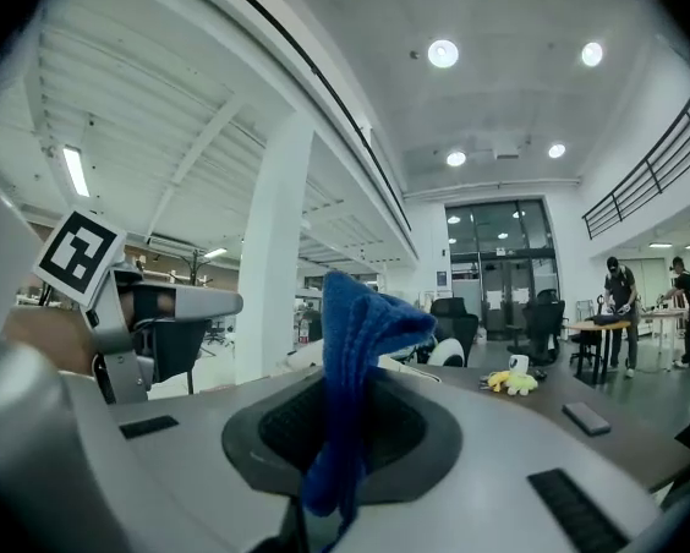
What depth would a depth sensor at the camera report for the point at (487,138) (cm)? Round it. Roughly 352 cm
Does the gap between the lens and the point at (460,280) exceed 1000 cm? No
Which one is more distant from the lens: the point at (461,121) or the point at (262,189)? The point at (461,121)
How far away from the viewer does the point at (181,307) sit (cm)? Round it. Roughly 12 cm
